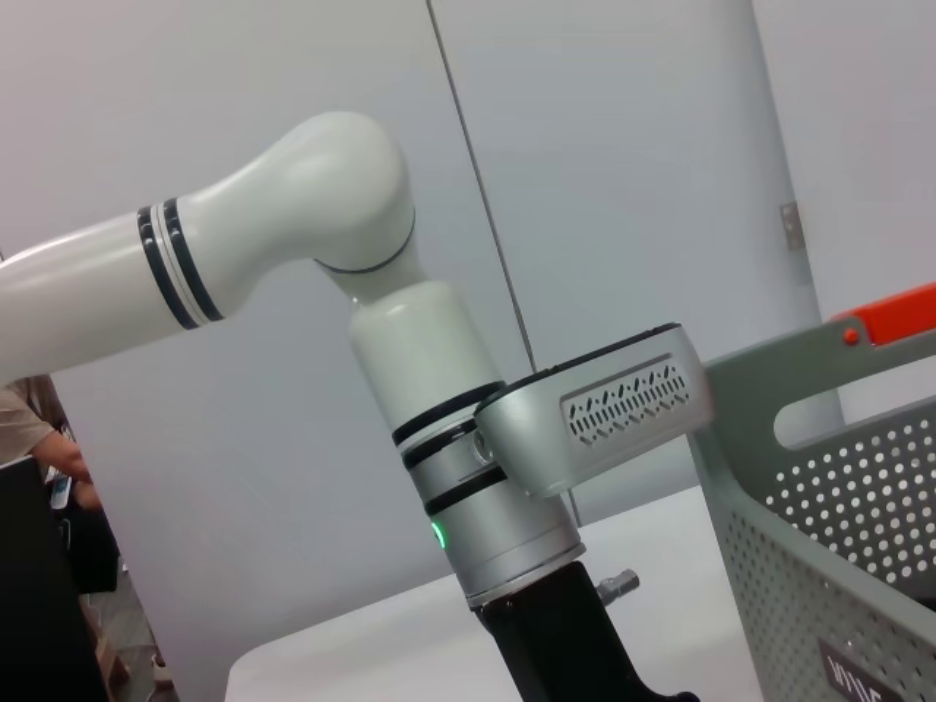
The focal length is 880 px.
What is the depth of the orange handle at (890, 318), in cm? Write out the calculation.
Physical size: about 2.4 cm
Edge pixels: (884, 298), (898, 339)
Size in the image = sqrt((898 - 884)^2 + (339 - 298)^2) = 43 px
Distance from the camera = focal length * physical size / size in the image = 880 * 2.4 / 43 = 49.1 cm
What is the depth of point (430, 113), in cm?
79.5
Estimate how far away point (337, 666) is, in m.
0.693
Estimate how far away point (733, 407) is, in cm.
49.0
